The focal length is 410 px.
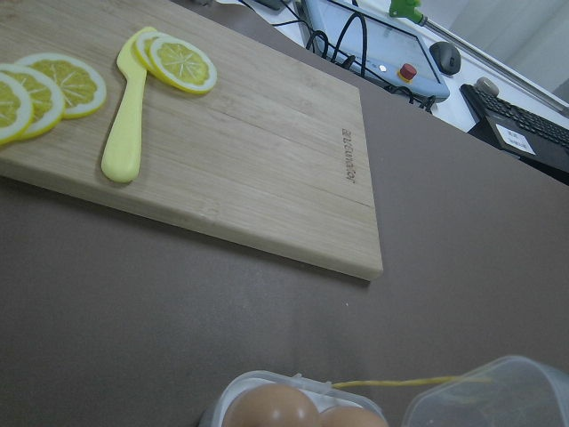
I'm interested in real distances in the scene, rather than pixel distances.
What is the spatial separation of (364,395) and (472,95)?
81.2cm

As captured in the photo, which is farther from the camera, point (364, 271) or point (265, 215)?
point (364, 271)

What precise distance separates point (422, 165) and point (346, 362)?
0.888ft

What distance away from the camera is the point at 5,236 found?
0.224 m

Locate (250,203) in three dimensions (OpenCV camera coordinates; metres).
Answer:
(-0.025, -0.009, 0.296)

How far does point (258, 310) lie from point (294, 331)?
0.028m

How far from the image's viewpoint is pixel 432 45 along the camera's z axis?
97.2cm

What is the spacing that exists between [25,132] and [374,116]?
1.173 feet

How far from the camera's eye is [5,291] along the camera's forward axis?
0.210 meters

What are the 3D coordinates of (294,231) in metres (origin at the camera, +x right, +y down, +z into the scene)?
(0.007, 0.011, 0.301)

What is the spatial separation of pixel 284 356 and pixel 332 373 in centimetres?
3.6

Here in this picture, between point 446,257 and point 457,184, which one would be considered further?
point 457,184

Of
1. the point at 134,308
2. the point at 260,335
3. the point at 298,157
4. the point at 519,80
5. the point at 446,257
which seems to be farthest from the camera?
the point at 519,80

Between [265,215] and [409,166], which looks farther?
[409,166]

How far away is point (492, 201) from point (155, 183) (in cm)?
40.2

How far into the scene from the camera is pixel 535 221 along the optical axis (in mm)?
517

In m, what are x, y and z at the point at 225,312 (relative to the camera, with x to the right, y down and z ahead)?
(-0.037, 0.060, 0.258)

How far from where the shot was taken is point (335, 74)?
0.488 m

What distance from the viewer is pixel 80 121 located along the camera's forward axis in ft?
0.878

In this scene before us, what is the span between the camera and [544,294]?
1.430 feet

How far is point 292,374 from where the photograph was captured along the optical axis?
0.840 feet

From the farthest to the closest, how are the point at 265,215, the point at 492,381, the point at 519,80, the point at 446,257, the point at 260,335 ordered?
the point at 519,80
the point at 446,257
the point at 265,215
the point at 260,335
the point at 492,381

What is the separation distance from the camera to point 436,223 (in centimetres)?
41.6
